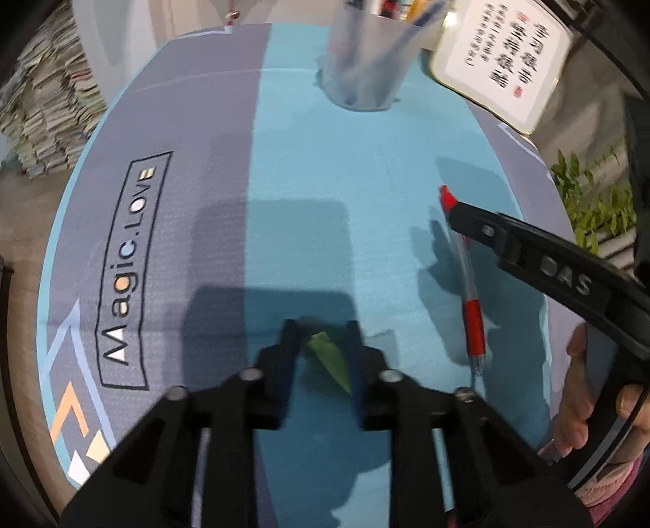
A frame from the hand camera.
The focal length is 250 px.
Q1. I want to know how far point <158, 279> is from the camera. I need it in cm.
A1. 11.9

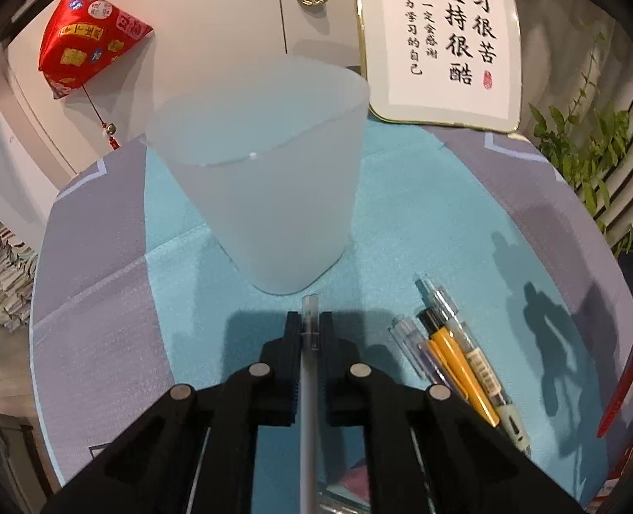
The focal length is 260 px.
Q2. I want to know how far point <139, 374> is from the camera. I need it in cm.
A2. 11.3

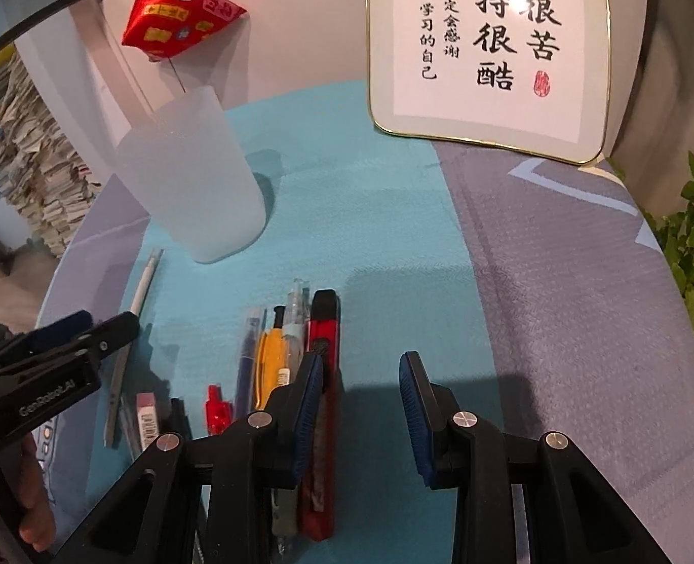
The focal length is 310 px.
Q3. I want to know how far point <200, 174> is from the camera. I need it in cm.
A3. 14.6

